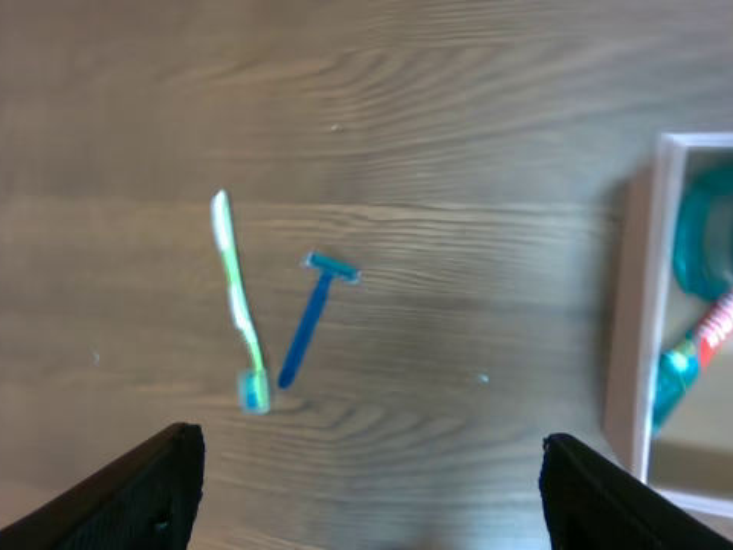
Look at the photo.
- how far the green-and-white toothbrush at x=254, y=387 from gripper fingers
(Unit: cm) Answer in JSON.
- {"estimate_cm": 34.4}
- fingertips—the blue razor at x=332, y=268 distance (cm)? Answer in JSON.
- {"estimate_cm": 30.8}
